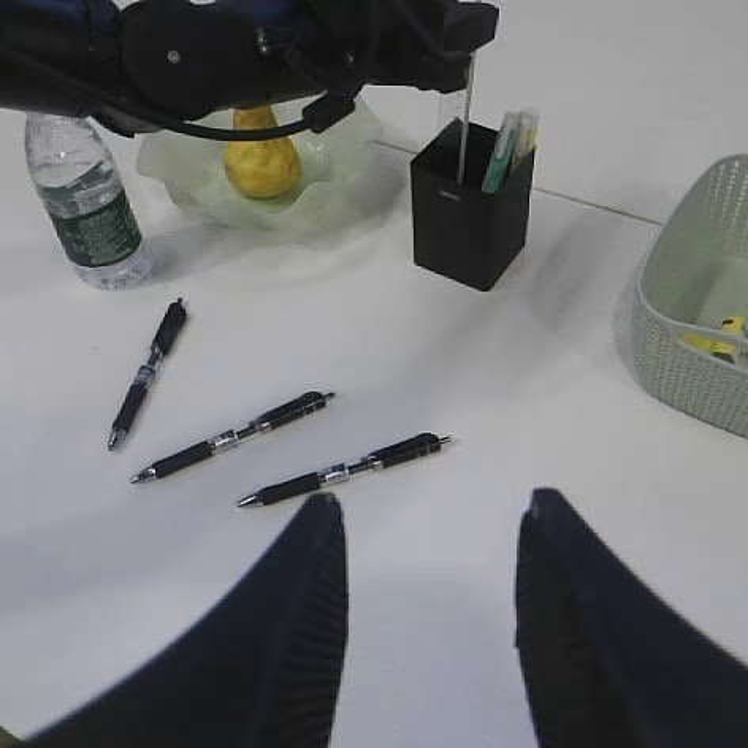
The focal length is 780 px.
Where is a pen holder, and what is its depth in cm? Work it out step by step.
Position in the image: (468, 228)
Edges: (460, 280), (476, 126)
Size in the image = √((476 - 460)² + (280 - 126)²) = 155 px
True size ≈ 12.4 cm
Distance = focal length · true size / size in the image = 780 · 12.4 / 155 = 62.4 cm
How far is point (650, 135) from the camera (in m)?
0.783
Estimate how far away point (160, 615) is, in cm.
46.6
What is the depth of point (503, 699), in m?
0.429
